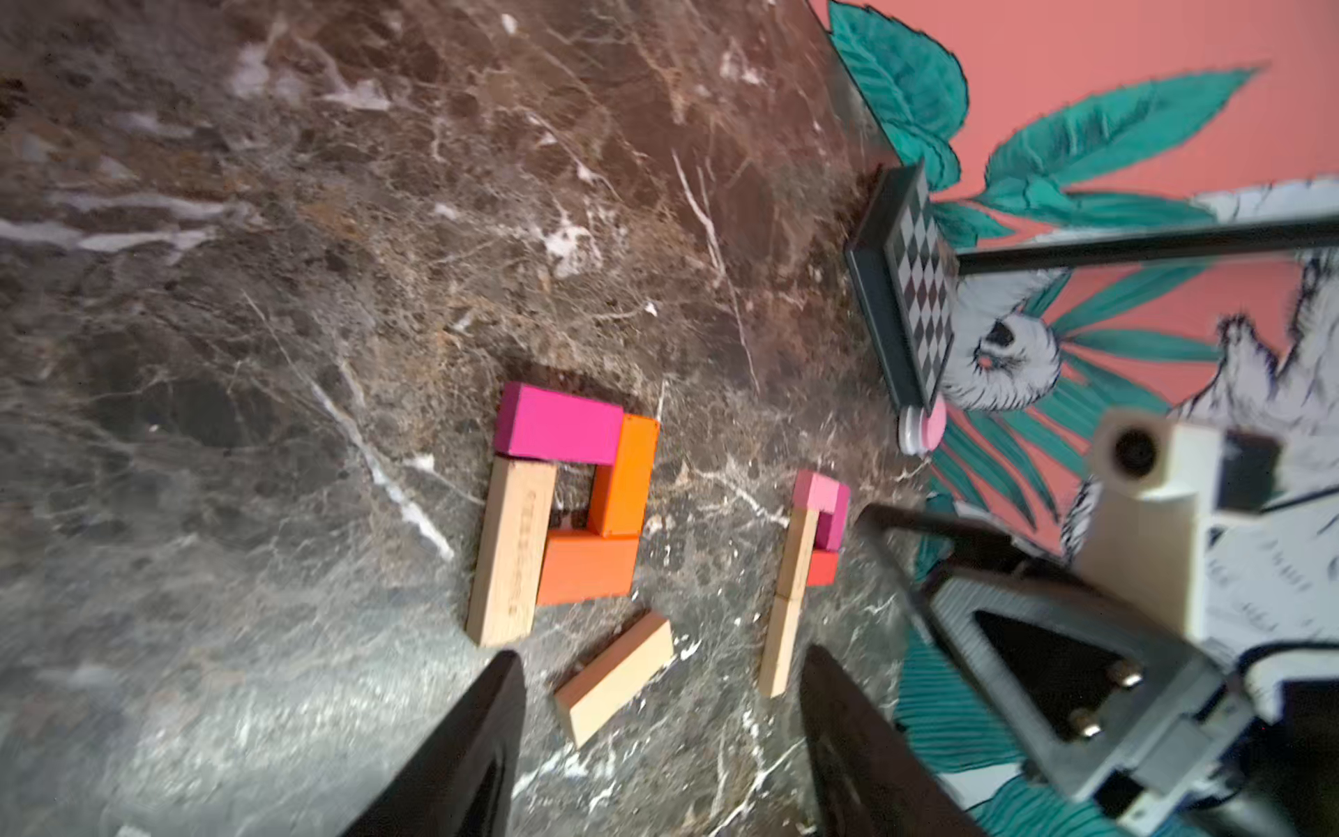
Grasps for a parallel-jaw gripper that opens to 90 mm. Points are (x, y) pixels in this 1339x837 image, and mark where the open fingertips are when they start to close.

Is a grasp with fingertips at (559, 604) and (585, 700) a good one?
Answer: No

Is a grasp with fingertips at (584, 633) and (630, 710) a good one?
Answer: Yes

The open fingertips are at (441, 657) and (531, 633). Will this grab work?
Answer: No

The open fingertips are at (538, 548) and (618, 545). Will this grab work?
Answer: No

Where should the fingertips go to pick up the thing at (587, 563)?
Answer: [[534, 637], [573, 486]]

